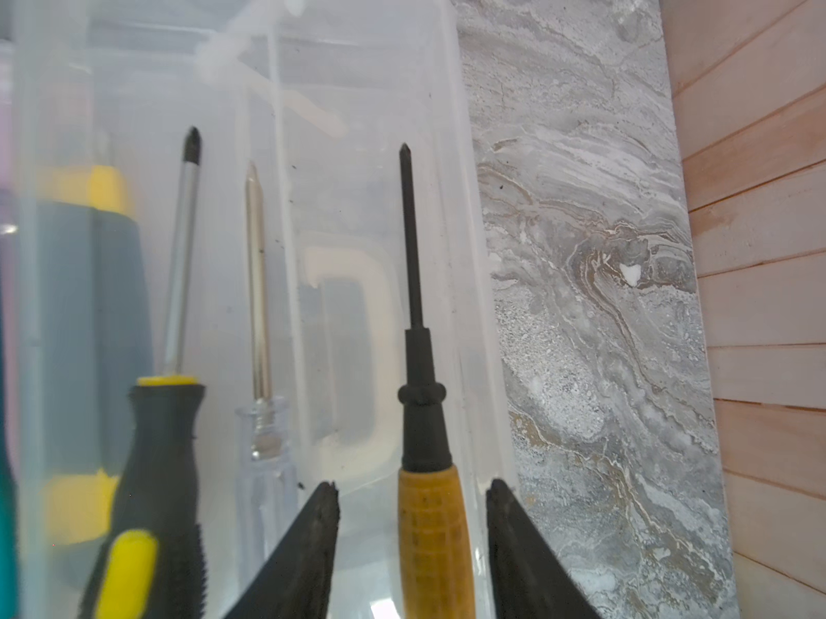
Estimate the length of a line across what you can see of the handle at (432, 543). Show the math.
Actual span ≈ 1.7 cm
Opposite edges: (399, 546), (468, 541)
Span in the image = √((468 - 399)² + (546 - 541)²) = 69 px
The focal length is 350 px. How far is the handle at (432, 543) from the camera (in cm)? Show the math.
Distance = focal length · actual span / span in the image = 350 · 1.7 / 69 = 8.6 cm
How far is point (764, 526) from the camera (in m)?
0.32
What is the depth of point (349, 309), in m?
0.23
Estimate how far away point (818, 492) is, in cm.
28.7
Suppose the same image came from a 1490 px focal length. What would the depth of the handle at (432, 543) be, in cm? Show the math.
Distance = focal length · actual span / span in the image = 1490 · 1.7 / 69 = 36.7 cm
